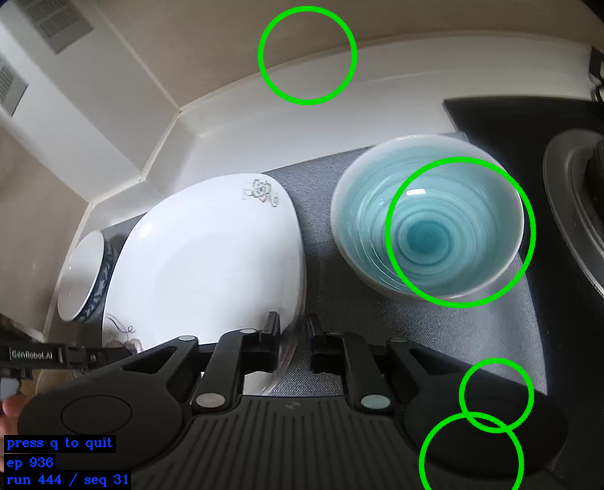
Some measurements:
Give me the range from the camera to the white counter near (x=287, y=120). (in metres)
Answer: The range from the camera to the white counter near (x=287, y=120) is 0.337 m.
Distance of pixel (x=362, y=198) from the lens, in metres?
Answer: The estimated depth of pixel (x=362, y=198) from the camera is 0.191 m.
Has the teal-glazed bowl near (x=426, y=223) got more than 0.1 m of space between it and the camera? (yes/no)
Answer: Yes.
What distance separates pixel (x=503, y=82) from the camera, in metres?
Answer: The camera sees pixel (x=503, y=82) at a depth of 0.236 m.
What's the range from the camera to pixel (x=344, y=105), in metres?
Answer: Pixel (x=344, y=105) is at a depth of 0.312 m.
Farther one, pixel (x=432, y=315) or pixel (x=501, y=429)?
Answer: Comparing pixel (x=501, y=429) and pixel (x=432, y=315), the more distant object is pixel (x=432, y=315).
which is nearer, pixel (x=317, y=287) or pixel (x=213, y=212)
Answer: Of pixel (x=317, y=287) and pixel (x=213, y=212), the camera is closer to pixel (x=317, y=287).
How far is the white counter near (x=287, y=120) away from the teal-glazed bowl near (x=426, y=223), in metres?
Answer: The direct distance between the white counter near (x=287, y=120) and the teal-glazed bowl near (x=426, y=223) works out to 0.234 m.
